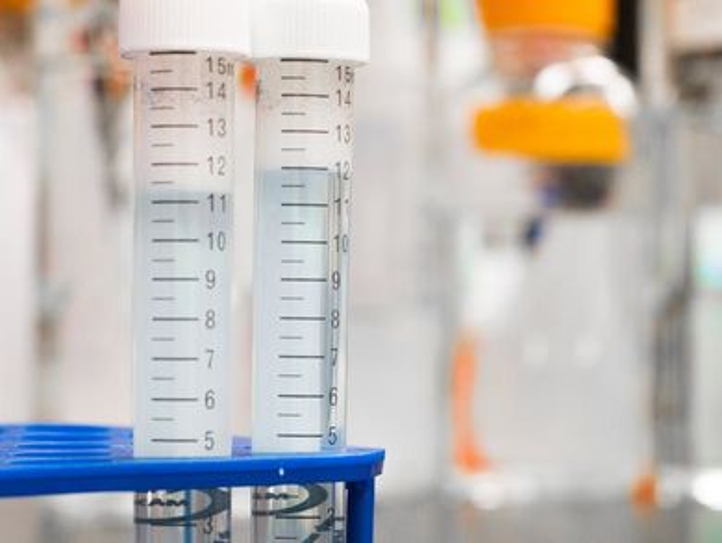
The orange bottle cap seen at (x=552, y=130): how long? Round it. Answer: 0.06 metres.
